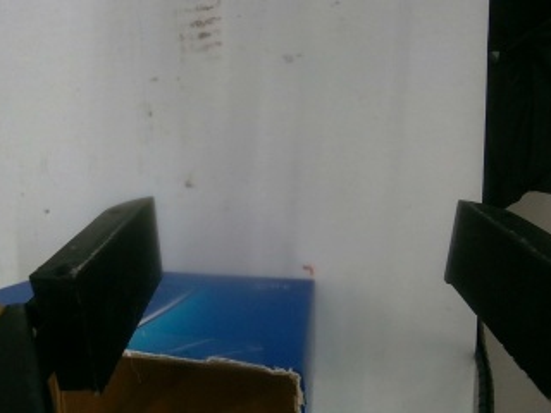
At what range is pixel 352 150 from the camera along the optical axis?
0.33m

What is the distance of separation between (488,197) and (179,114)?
1.167ft

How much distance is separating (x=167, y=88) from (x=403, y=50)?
211 mm

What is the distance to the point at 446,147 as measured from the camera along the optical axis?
1.048 ft

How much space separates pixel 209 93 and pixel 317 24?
112 millimetres

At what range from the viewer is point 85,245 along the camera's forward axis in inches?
3.04

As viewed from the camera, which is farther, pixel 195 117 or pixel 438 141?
pixel 195 117

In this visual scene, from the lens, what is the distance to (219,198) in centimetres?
34.8

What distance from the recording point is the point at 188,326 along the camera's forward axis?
23.2 centimetres

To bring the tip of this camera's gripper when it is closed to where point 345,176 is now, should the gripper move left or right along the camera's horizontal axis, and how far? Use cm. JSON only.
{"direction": "right", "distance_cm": 5.4}

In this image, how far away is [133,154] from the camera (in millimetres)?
356

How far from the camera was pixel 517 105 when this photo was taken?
0.41 m

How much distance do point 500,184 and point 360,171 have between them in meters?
0.21

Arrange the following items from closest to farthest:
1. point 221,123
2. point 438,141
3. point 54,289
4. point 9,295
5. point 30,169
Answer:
point 54,289 → point 9,295 → point 438,141 → point 221,123 → point 30,169

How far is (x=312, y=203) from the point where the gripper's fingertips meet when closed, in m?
0.23

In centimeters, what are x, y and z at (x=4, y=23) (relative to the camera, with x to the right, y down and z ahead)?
(-26.9, -18.2, 36.1)

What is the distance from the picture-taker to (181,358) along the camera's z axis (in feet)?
0.63

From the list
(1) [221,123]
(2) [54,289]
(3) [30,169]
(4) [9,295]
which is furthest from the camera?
(3) [30,169]

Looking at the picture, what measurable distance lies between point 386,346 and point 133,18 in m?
0.38

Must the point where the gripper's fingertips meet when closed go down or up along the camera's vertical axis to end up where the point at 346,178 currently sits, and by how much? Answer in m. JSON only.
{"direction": "up", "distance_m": 0.033}

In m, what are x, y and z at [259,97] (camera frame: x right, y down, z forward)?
(-0.015, -0.098, 0.335)

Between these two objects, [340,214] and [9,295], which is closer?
[9,295]

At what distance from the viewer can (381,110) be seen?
1.060 ft

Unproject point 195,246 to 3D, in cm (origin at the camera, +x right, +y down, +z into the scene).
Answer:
(-7.7, 3.9, 35.5)

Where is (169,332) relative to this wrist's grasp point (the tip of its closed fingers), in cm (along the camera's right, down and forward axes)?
(-7.0, 6.8, 10.7)

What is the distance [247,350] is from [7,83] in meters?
0.36

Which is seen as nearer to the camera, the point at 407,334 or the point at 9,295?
the point at 9,295
